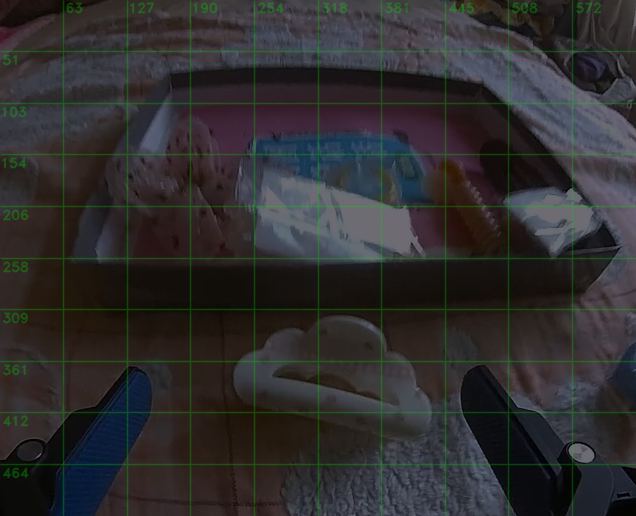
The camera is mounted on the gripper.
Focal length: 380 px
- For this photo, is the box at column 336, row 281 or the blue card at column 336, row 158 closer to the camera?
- the box
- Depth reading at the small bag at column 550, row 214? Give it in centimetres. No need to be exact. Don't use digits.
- eighteen centimetres
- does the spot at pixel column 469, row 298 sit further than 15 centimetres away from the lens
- yep
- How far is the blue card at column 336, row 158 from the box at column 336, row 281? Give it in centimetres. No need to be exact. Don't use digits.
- thirteen centimetres
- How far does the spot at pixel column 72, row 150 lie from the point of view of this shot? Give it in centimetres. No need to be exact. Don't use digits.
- twenty-six centimetres
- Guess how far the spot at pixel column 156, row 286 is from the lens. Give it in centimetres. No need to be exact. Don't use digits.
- sixteen centimetres
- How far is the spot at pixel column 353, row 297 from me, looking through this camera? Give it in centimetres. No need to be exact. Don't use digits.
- eighteen centimetres
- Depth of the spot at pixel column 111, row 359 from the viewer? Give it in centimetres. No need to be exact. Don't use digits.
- sixteen centimetres
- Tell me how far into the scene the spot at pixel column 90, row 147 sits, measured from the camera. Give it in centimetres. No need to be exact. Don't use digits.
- twenty-seven centimetres
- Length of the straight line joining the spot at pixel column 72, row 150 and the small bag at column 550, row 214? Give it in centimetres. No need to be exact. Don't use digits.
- thirty-four centimetres
